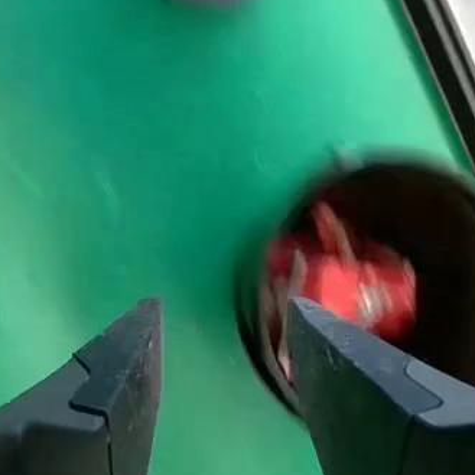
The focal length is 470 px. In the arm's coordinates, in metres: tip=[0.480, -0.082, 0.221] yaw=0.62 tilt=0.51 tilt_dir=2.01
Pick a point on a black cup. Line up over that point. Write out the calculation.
Black cup: pixel (469, 262)
Going straight down, the gripper lands at: (178, 315)
Error right in the image ~ 0.163 m
Error up in the image ~ 0.031 m
Image right, in the arm's axes = (cos(yaw), sin(yaw)) = (cos(0.62), sin(0.62)) = (0.814, 0.581)
Image up, in the arm's axes = (-sin(yaw), cos(yaw)) = (-0.581, 0.814)
Move = error right * image right + error up * image up = 0.163 * (0.814, 0.581) + 0.031 * (-0.581, 0.814) = (0.115, 0.120) m
Goal = tip + move = (0.480, -0.082) + (0.115, 0.120) = (0.595, 0.038) m
Distance to move = sqrt(0.115**2 + 0.120**2) = 0.166 m
Already lined up (within 0.02 m)? 0.166 >= 0.02, so no
